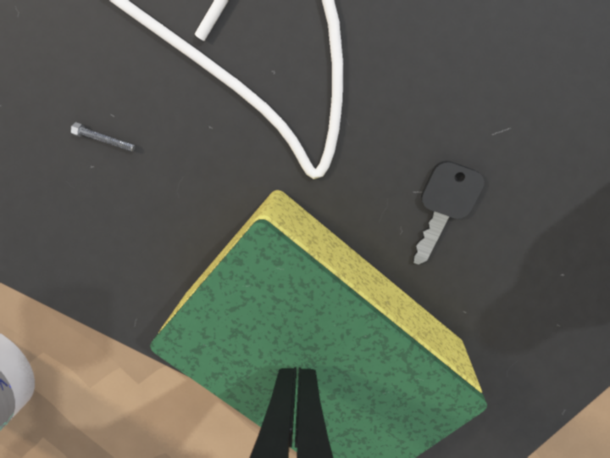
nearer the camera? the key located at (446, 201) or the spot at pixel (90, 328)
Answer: The key located at (446, 201), by the look of it.
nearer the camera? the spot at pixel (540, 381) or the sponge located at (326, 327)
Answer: The sponge located at (326, 327), by the look of it.
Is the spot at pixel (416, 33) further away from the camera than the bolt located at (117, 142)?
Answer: no
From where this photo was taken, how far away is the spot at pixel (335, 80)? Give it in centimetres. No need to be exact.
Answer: It's about 16 centimetres away.
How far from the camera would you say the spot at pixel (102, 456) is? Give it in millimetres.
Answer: Approximately 255 millimetres.
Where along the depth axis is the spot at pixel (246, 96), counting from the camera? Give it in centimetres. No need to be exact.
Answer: Approximately 16 centimetres.
